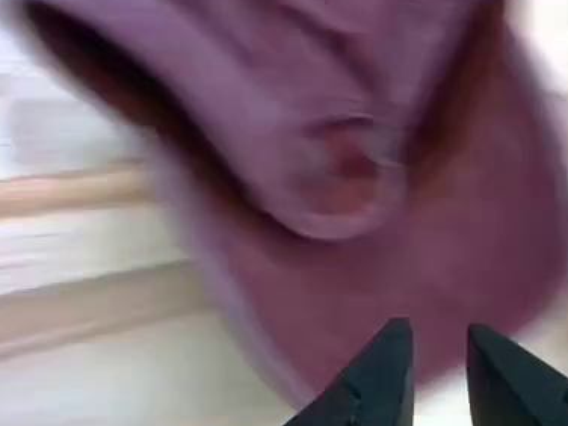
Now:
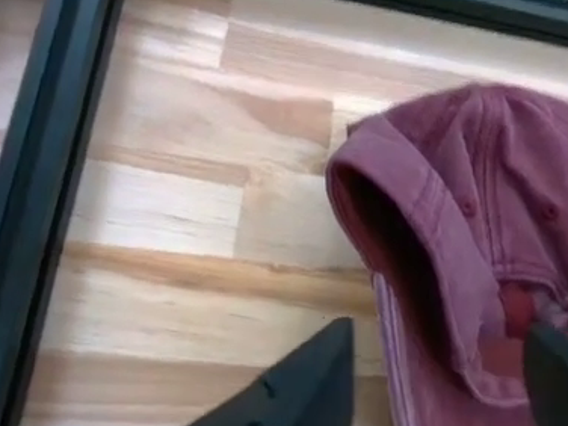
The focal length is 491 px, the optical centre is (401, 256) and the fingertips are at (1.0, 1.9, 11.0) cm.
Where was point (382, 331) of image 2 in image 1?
[172, 202]
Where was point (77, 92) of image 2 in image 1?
out of view
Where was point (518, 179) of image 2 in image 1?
[300, 15]
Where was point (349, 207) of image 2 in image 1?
[79, 55]
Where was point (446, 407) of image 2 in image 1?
[279, 257]
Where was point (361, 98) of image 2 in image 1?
out of view
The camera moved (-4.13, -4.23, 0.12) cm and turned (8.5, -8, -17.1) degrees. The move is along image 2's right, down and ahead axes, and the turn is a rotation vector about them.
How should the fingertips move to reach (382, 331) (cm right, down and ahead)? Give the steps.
Same point in image 1: (172, 202)
Lens distortion: small
With the camera's turn undone = (172, 202) rotated by (-8.5, 8, 17.1) degrees = (266, 224)
Parallax in x = 266 - 382 = -116 px
Pixels from centre = 266 - 401 = -135 px
Depth = (focal length * move right - pixels from centre * move ahead) / parallax = (491 * (-4.13) - (-135) * 0.12) / (-116) = (-2027.83 - (-16.2)) / (-116) = -2011.63 / (-116) = 17.3 cm
Right of the camera = (x - centre x) * depth / focal length = (382 - 401) * 17.3 / 491 = -0.7 cm
Down from the camera = (y - centre y) * depth / focal length = (331 - 256) * 17.3 / 491 = 2.6 cm
Offset = (right, down, depth) - fingertips = (-0.7, 2.6, 17.3) - (1.0, 1.9, 11.0) = (-1.7, 0.7, 6.3) cm
Between the fingers? no
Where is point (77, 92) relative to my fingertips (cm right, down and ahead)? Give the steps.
Same point in image 1: out of view, so can't triangulate
Depth: about 19.8 cm
Right of the camera: about -13.2 cm
Down from the camera: about -6.7 cm
Offset = (right, down, depth) - fingertips = (-13.2, -6.7, 19.8) - (1.0, 1.9, 11.0) = (-14.2, -8.6, 8.8) cm
Between the fingers? no
